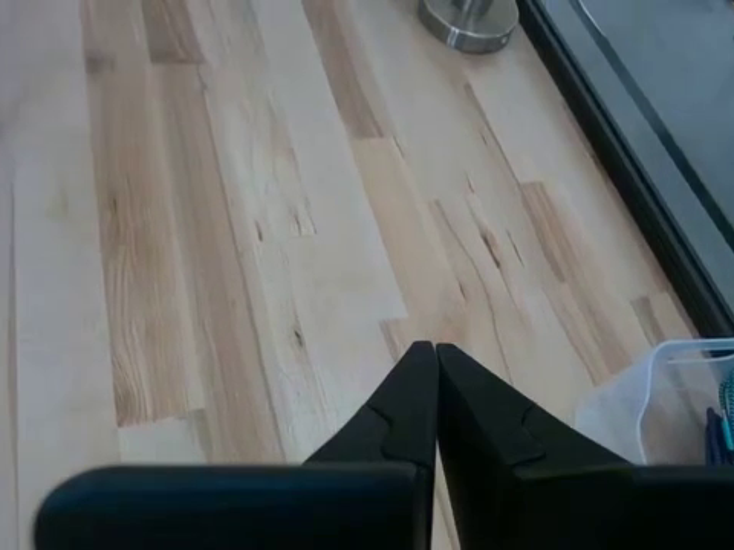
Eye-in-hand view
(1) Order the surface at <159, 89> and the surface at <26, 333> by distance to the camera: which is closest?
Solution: surface at <26, 333>
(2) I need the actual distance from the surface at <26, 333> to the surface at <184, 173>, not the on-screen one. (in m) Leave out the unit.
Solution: 0.135
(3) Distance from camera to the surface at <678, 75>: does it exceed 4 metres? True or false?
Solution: false
